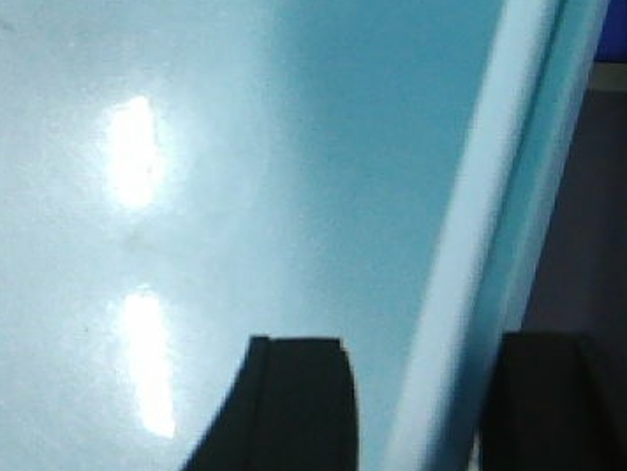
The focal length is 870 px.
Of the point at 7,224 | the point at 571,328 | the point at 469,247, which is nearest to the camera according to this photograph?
the point at 469,247

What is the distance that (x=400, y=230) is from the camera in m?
0.19

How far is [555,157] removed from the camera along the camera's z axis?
12.5 centimetres

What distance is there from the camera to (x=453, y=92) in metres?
0.19

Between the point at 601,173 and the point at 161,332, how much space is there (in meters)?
0.34

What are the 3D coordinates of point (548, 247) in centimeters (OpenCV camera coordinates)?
(12.3, 0.7, 45.0)

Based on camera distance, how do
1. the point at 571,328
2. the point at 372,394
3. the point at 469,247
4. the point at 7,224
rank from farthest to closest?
1. the point at 571,328
2. the point at 7,224
3. the point at 372,394
4. the point at 469,247

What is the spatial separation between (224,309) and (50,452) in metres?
0.05

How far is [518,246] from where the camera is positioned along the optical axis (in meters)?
0.12

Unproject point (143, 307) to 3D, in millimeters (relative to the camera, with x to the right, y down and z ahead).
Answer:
(-38, 16, 206)

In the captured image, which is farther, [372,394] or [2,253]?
[2,253]

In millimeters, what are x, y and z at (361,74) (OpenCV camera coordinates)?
(11, -35, 190)

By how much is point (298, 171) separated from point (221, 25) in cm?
4.0

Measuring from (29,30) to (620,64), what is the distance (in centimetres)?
39.8

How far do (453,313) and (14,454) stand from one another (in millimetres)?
140

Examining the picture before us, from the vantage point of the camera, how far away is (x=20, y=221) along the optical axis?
21.9 centimetres

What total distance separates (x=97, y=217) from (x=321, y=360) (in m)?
0.12

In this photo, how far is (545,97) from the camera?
125mm

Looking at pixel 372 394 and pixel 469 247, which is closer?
pixel 469 247

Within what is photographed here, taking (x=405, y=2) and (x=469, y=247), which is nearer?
(x=469, y=247)

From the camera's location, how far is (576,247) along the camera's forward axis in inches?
17.59

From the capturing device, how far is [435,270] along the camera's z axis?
117 millimetres

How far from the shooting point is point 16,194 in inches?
8.65
